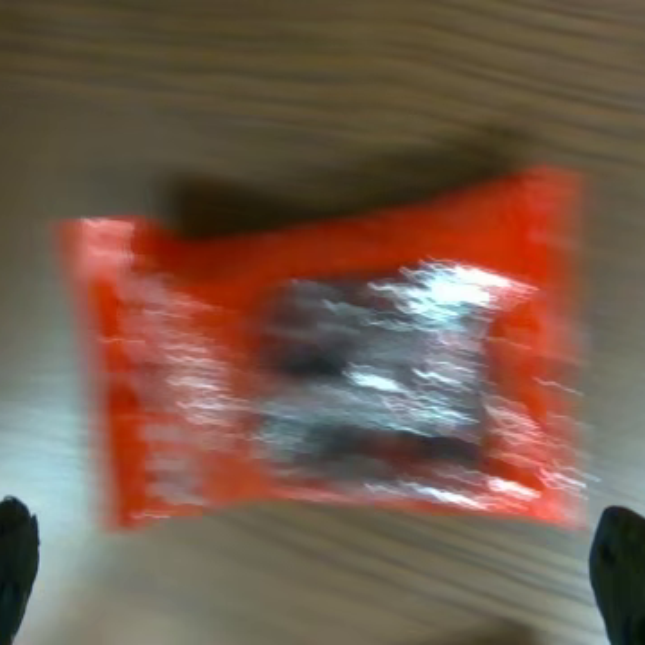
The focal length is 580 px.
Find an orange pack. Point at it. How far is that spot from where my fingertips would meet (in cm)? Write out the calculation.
Where the fingertips would meet: pixel (310, 534), depth ≈ 9.5 cm
Orange pack: pixel (335, 357), depth ≈ 17.8 cm
Ahead = object depth - fingertip depth = 17.8 - 9.5 = 8.3 cm
Right of the fingertips ≈ 0.8 cm
Down from the fingertips ≈ -2.4 cm
Total distance = sqrt(ahead^2 + right^2 + down^2) = sqrt(8.3^2 + 0.8^2 + (-2.4)^2) = 8.7 cm
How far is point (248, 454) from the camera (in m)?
0.20
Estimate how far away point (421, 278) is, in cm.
16.5
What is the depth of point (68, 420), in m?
0.26
